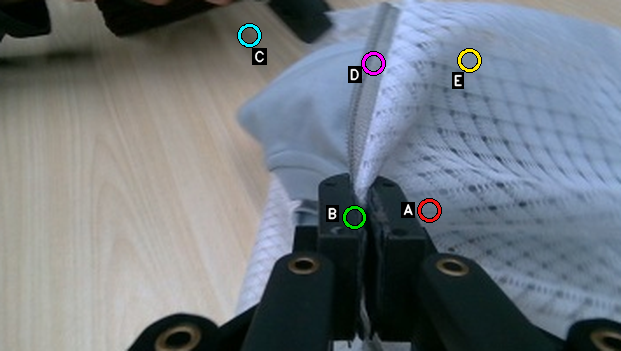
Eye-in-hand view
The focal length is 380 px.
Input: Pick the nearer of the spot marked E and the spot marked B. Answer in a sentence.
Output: Out of the spot marked E and the spot marked B, closest to the camera is the spot marked B.
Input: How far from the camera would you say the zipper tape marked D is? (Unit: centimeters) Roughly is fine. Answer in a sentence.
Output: Relative to the camera, the zipper tape marked D sits at a depth of 12 centimetres.
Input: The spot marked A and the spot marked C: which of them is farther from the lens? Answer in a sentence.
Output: Between the spot marked A and the spot marked C, the more distant from the lens is the spot marked C.
